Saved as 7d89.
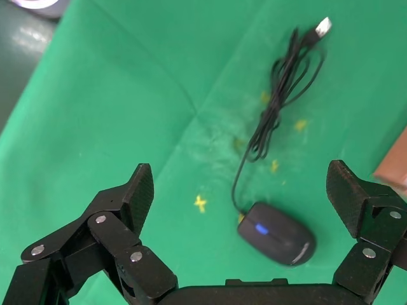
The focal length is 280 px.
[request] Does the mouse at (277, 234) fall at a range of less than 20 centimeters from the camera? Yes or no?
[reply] no
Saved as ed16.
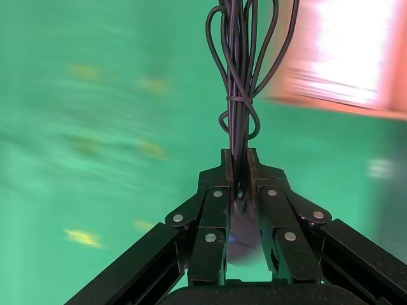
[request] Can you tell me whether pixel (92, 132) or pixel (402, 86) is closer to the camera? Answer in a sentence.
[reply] That would be pixel (92, 132).
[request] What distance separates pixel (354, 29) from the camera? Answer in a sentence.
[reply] That's 33 centimeters.
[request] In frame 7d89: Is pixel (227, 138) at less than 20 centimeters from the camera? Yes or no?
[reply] no
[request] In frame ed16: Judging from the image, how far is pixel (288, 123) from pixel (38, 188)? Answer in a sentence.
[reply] They're about 27 centimeters apart.
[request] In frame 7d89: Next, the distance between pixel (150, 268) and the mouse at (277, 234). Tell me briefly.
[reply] About 29 centimeters, straight-line.
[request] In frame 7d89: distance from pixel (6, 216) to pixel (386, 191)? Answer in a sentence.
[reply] It comes to 36 centimeters.
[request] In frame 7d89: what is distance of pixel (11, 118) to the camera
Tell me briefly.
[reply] 29 centimeters.
